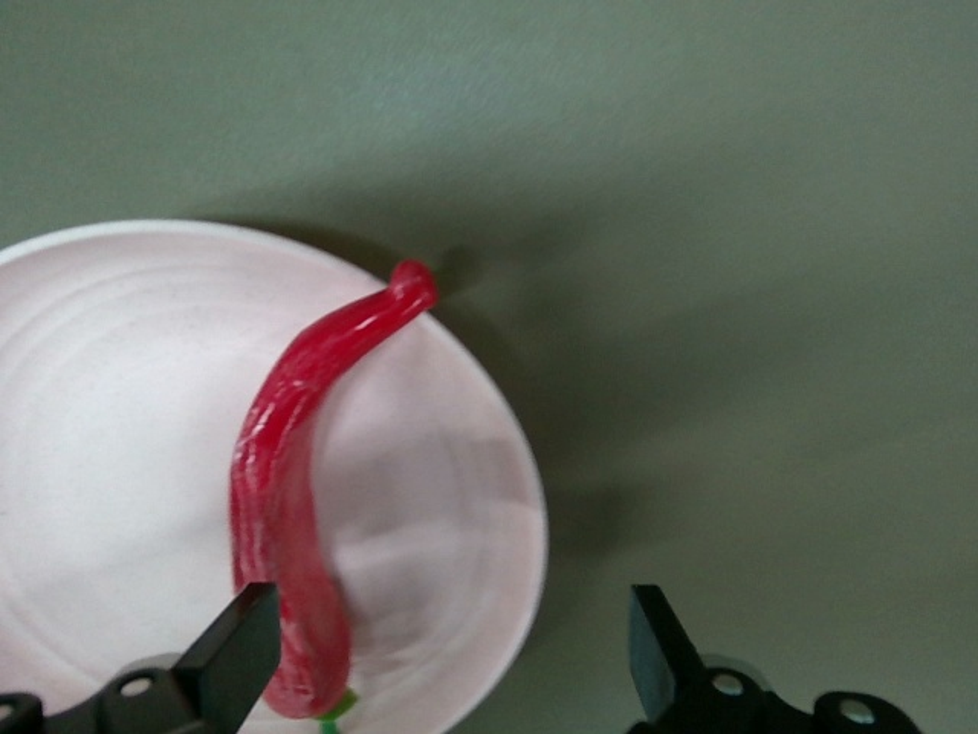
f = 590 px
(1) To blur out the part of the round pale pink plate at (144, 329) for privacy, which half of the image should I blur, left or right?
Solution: Left.
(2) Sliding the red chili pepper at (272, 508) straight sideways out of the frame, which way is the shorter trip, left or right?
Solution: Left.
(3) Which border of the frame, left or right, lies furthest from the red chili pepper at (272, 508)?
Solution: Right.
